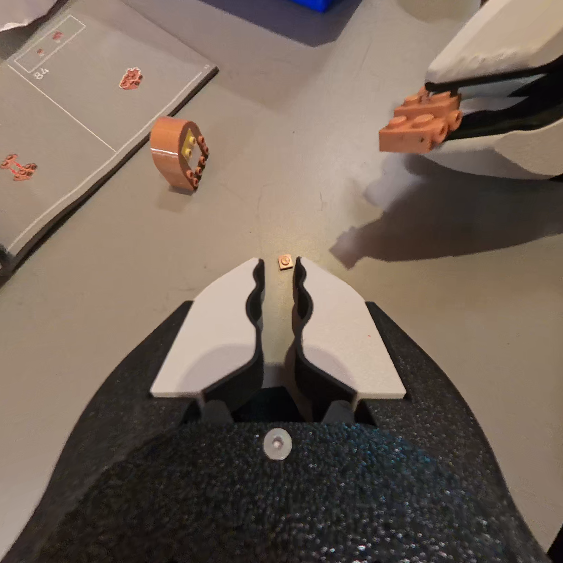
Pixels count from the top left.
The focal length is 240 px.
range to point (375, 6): 7.2 inches
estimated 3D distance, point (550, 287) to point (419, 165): 4.2 inches
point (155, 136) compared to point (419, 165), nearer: point (155, 136)
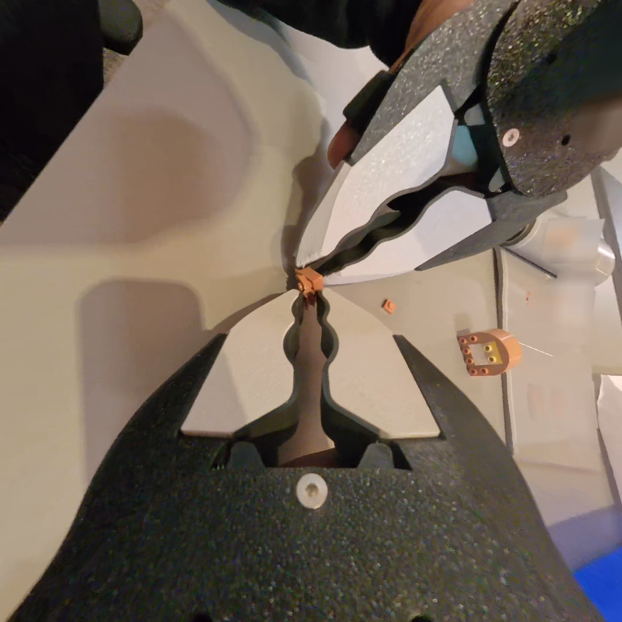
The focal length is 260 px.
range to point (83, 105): 5.6 inches
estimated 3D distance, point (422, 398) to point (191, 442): 2.4 inches
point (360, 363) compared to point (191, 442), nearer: point (191, 442)
